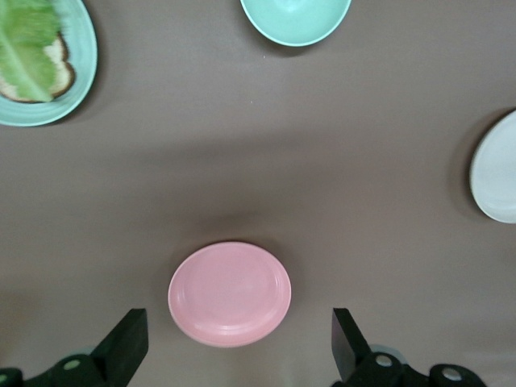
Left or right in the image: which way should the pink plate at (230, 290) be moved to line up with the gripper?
right
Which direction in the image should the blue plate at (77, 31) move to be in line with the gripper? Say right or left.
right
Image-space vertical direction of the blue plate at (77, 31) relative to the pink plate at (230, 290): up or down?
up
